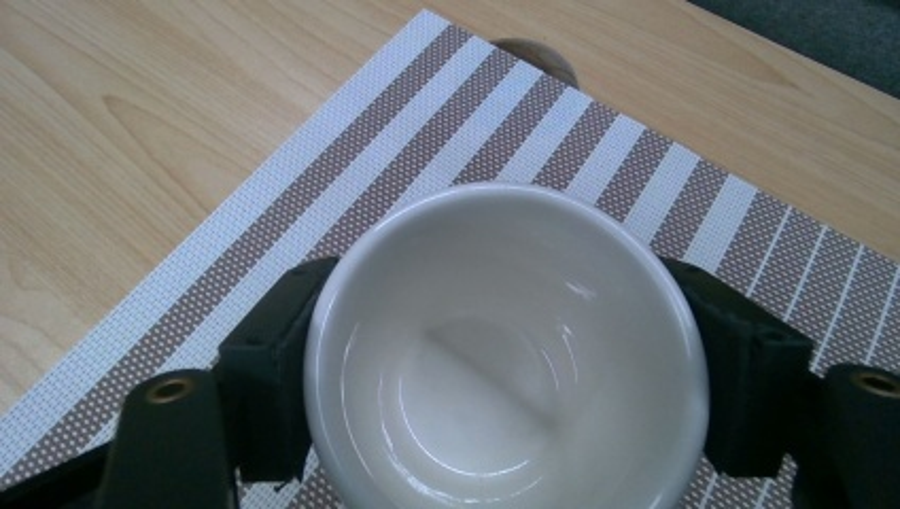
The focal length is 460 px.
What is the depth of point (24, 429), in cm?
13.2
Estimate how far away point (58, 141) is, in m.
0.17
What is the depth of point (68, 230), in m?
0.15
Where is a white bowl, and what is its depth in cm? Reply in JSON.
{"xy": [508, 365], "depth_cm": 9.4}
